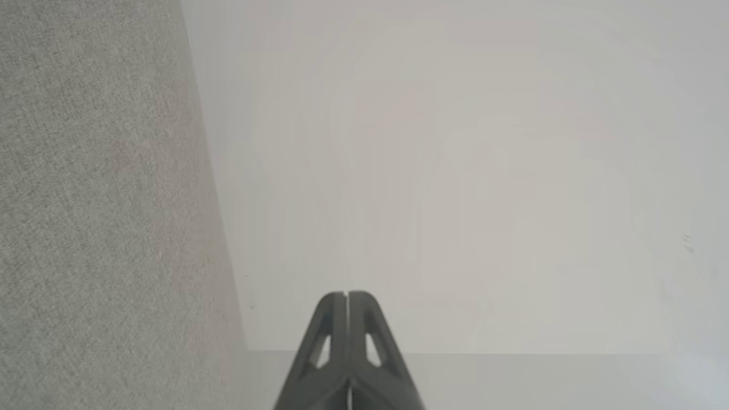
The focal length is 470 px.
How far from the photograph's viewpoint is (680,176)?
0.566 meters

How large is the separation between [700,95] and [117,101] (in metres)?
0.574

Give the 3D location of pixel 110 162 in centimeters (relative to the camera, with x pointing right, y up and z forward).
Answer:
(-12.8, 2.2, 23.2)

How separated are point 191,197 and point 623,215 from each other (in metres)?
0.521

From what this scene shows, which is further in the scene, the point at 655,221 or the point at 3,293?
the point at 655,221

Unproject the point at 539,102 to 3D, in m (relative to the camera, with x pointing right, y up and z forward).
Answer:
(0.198, 0.117, 0.541)

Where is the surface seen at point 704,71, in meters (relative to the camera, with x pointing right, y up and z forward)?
(0.364, 0.143, 0.507)

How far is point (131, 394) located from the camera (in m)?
0.247

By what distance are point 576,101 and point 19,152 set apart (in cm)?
52.7

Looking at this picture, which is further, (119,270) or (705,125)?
(705,125)

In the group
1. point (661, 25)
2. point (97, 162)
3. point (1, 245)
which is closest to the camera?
point (1, 245)

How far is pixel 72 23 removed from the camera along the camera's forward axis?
207 millimetres

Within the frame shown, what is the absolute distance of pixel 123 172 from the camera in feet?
0.801

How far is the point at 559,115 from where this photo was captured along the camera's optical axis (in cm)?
54.6

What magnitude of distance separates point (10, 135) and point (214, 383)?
27.7 centimetres

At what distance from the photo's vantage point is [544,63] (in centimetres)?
52.0

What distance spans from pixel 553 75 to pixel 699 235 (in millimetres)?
294

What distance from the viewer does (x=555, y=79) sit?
528 millimetres

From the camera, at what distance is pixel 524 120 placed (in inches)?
21.68

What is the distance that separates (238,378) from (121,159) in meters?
0.304

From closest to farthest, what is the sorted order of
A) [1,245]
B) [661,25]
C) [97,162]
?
1. [1,245]
2. [97,162]
3. [661,25]

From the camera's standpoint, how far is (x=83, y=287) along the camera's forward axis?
20.8 centimetres
